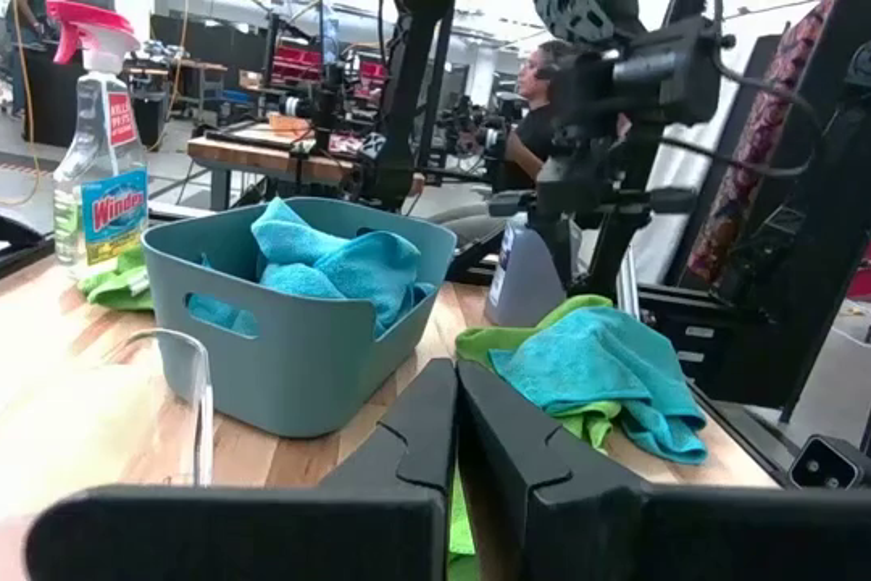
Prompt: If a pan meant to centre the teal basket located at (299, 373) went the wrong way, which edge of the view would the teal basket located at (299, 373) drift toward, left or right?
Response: left

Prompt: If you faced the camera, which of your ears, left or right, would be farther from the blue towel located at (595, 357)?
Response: right

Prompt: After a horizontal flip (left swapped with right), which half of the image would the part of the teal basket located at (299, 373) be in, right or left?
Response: right

